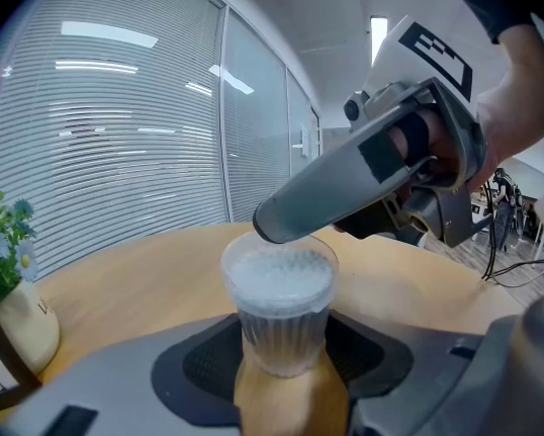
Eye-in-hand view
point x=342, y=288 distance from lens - 6.2 inches
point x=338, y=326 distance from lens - 2.6 inches
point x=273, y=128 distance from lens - 58.2 inches
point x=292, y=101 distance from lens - 73.1 inches
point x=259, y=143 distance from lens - 50.5 inches
